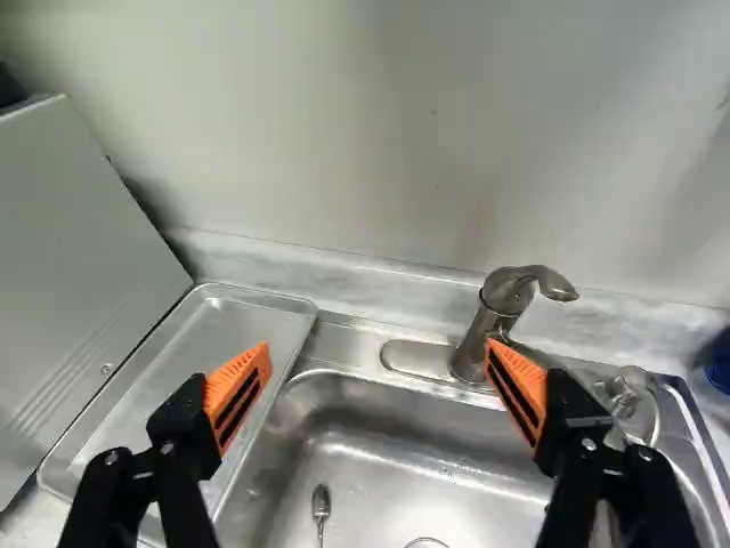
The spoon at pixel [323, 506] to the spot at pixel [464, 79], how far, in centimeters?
Roughly 62.2 centimeters.
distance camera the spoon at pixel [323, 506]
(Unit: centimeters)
Roughly 45.4 centimeters.
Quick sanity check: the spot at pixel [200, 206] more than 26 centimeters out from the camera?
Yes.
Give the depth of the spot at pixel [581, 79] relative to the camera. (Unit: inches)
Roughly 9.1 inches.
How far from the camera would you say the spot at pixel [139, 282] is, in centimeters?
Roughly 38.5 centimeters.
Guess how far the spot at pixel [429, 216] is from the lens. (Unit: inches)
Roughly 14.1 inches.
